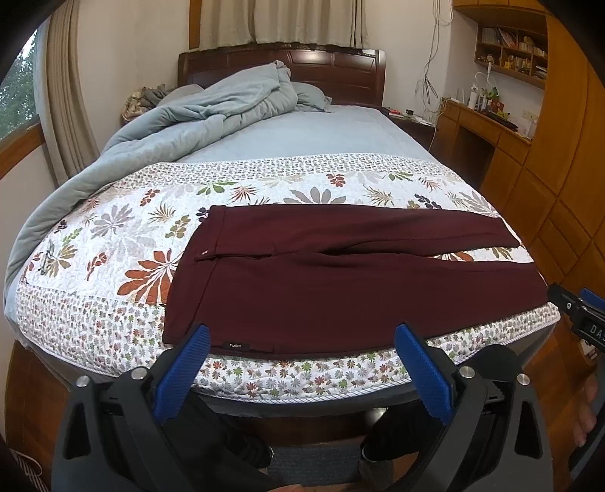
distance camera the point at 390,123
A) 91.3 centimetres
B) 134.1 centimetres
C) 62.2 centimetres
B)
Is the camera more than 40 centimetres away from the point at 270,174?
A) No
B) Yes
B)
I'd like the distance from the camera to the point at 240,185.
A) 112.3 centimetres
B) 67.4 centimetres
B)
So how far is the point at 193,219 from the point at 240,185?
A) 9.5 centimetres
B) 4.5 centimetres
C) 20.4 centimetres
C)
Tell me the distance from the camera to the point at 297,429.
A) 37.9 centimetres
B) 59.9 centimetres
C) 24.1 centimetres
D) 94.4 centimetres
B)
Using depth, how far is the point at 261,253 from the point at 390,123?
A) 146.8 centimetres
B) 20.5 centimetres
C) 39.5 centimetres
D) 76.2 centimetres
A)
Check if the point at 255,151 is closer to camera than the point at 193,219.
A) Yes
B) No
B)
